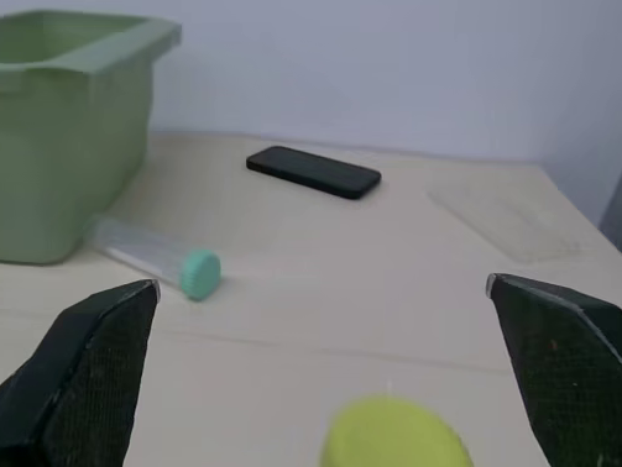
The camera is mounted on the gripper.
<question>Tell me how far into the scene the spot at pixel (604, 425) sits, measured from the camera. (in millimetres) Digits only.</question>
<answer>70</answer>
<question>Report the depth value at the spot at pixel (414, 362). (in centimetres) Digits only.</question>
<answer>30.9</answer>
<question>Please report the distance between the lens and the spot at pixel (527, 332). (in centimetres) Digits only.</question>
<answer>9.0</answer>
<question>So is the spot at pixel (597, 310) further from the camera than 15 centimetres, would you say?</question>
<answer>Nope.</answer>
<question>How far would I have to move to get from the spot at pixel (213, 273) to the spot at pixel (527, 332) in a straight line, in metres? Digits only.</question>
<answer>0.284</answer>
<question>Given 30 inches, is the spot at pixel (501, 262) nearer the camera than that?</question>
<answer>Yep.</answer>
